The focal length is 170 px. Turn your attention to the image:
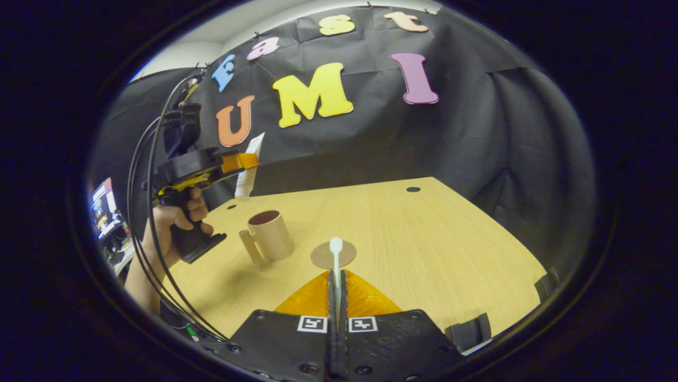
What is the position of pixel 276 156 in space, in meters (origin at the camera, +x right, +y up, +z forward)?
(-0.307, 0.219, 0.762)

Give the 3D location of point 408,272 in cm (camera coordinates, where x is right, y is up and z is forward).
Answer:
(11.1, -14.0, 23.1)

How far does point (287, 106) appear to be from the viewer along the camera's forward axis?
678mm

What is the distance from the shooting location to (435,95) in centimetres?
47.3

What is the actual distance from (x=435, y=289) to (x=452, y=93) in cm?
76.3

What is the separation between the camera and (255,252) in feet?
0.961

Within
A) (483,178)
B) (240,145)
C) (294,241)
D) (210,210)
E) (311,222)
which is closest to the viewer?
(294,241)

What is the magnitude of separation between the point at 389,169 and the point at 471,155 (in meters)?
0.383

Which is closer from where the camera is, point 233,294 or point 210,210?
point 233,294

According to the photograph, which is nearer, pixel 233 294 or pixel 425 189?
pixel 233 294

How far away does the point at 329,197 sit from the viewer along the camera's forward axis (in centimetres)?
65.6

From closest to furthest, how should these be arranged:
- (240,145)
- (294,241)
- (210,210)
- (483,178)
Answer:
(294,241) → (483,178) → (240,145) → (210,210)

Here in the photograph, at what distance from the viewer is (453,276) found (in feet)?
0.628

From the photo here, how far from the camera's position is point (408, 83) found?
1.577 ft

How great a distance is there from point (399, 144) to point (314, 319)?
2.251 ft

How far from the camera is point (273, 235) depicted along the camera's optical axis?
298 millimetres

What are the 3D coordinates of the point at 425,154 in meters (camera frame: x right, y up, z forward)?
(0.348, 0.194, 0.611)

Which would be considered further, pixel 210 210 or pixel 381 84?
pixel 210 210

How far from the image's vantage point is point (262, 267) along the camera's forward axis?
0.299 m

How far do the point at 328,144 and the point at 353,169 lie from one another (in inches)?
6.32

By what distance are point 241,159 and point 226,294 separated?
0.285 metres

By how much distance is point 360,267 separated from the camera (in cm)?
26.9

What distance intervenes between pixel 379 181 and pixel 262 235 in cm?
55.2
